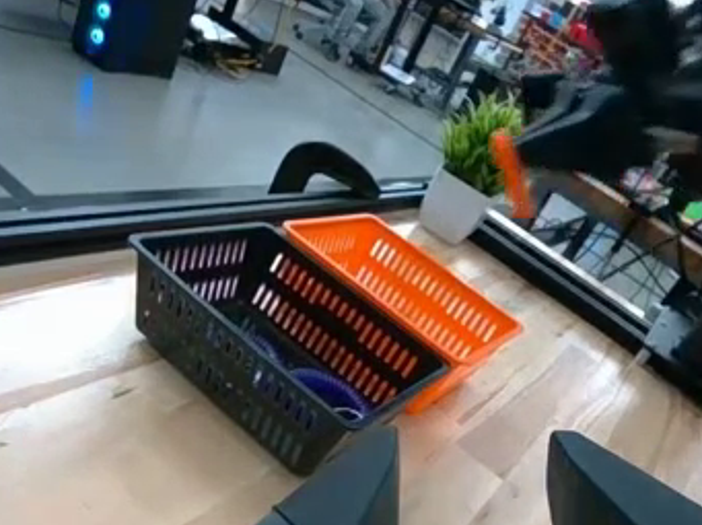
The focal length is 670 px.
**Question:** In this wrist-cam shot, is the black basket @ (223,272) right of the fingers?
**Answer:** no

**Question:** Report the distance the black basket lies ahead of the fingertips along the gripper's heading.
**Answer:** approximately 12 inches

